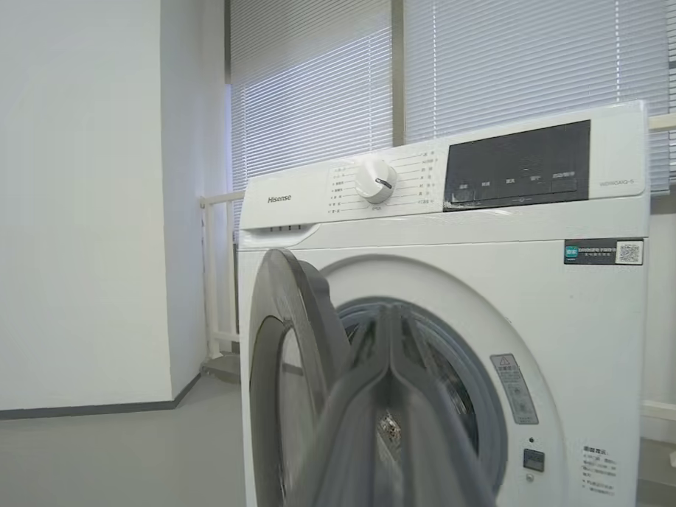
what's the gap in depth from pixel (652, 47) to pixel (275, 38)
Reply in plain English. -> About 72.8 cm.
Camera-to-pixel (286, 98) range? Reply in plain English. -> 154.3 cm or so.
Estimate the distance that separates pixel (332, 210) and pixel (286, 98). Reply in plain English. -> Around 125.1 cm.
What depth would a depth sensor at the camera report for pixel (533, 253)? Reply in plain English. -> Estimated at 33.0 cm.
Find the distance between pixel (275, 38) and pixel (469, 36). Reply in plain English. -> About 86.1 cm apart.
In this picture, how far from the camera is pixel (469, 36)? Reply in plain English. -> 108.6 cm from the camera.
